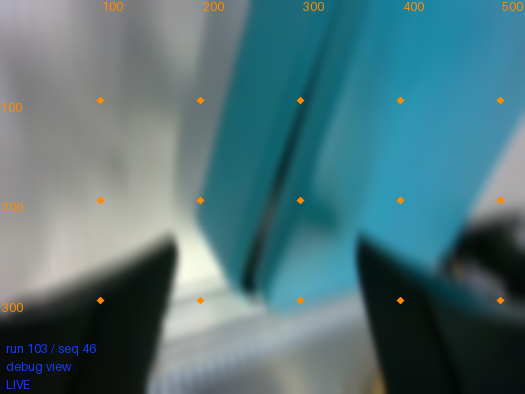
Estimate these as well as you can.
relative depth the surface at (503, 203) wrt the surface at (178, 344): 7.9 inches
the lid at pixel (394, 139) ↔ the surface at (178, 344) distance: 9.1 inches
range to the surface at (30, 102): 5.1 inches
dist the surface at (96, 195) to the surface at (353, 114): 5.2 inches
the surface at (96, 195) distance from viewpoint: 6.5 inches
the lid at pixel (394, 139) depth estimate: 5.6 inches
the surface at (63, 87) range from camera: 5.2 inches
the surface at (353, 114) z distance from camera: 4.8 inches
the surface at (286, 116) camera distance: 5.2 inches
